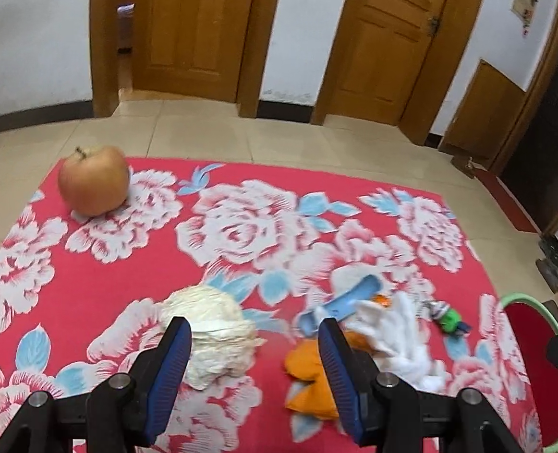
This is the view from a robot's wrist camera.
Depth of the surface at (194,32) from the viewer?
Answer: About 1499 mm from the camera.
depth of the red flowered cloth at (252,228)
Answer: It's about 276 mm away.
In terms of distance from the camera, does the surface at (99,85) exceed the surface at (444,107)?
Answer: nope
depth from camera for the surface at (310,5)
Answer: Estimated at 1253 mm.
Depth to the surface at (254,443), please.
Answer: Around 145 mm.
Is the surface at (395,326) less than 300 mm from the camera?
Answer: yep
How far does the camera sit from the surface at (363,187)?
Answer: I'd say 373 mm.
